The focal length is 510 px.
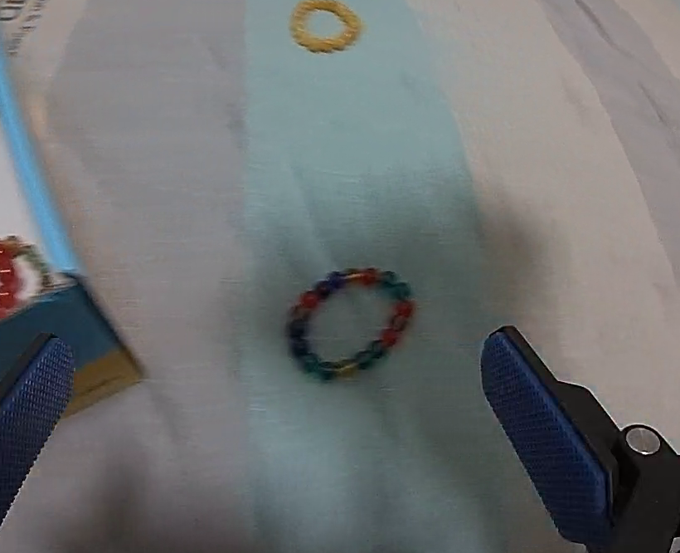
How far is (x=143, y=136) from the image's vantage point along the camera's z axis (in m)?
0.299

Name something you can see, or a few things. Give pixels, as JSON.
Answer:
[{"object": "multicoloured beaded bracelet", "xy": [349, 325]}]

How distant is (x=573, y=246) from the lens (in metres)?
0.307

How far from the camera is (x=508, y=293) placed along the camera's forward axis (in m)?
0.287

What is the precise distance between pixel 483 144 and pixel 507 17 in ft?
0.595

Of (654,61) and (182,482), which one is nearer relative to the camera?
(182,482)

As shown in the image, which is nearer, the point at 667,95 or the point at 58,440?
the point at 58,440

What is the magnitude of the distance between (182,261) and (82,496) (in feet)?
0.449

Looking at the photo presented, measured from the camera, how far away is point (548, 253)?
30.2 centimetres

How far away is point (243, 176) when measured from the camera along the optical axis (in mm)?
296

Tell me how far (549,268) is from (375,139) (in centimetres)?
13.9

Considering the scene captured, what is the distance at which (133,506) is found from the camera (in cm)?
21.3

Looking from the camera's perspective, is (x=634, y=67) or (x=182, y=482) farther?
(x=634, y=67)

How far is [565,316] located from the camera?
285 millimetres

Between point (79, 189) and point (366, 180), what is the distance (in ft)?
0.579

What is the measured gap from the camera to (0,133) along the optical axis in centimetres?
28.4

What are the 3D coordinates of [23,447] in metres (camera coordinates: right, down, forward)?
(-0.059, 0.036, 0.082)

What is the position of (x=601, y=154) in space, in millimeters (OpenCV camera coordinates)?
(202, -84, 345)
